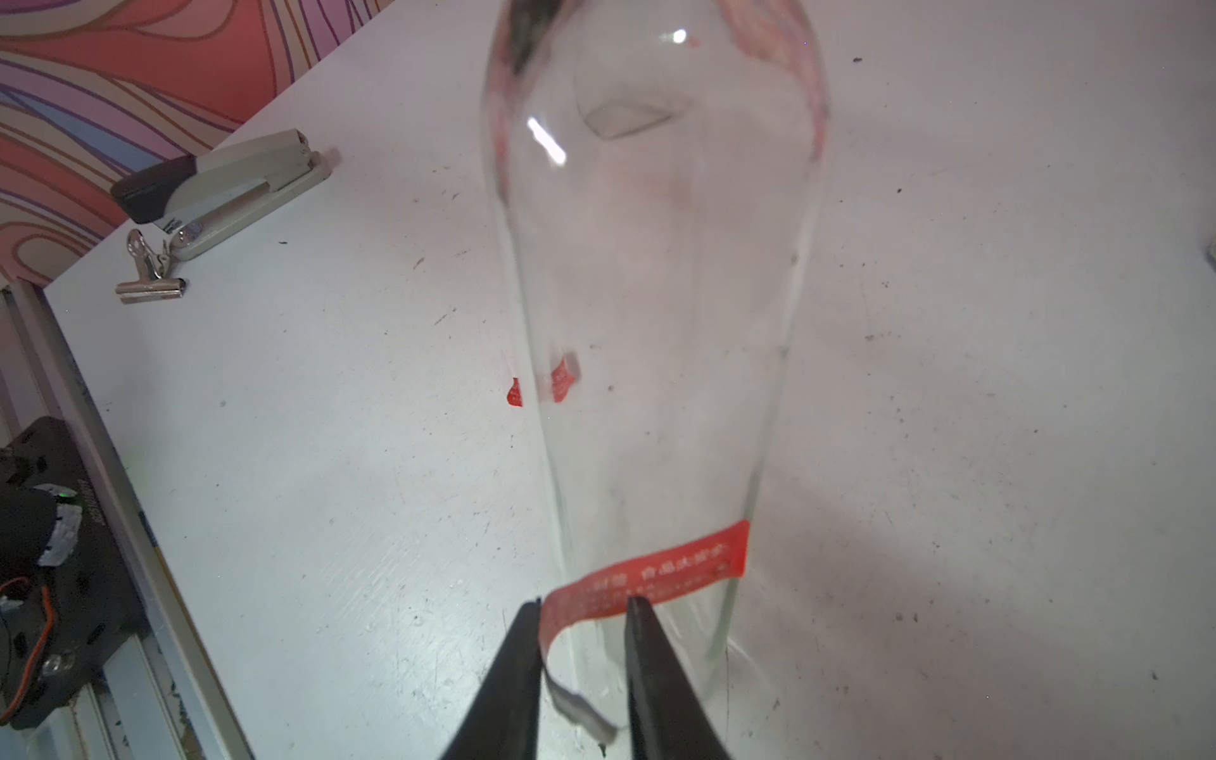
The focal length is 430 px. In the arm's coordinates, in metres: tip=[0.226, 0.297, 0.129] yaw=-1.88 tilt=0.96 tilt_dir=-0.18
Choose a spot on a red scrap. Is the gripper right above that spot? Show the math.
Red scrap: pixel (513, 394)
Going straight down, the gripper lands at: (632, 621)
Offset right in the image ≈ -0.069 m
Offset up in the image ≈ 0.113 m
Image right, in the arm's axes = (cos(yaw), sin(yaw)) = (cos(-1.88), sin(-1.88)) = (-0.304, -0.953)
Image up, in the arm's axes = (-sin(yaw), cos(yaw)) = (0.953, -0.304)
Move = offset right × image right + offset up × image up = -0.069 × (-0.304, -0.953) + 0.113 × (0.953, -0.304) = (0.129, 0.031) m
Goal = tip + move = (0.226, 0.297) + (0.129, 0.031) = (0.355, 0.328) m
Length of the move = √(0.129² + 0.031²) = 0.133 m
Lined up (within 0.02 m)? 0.133 ≥ 0.02, so no
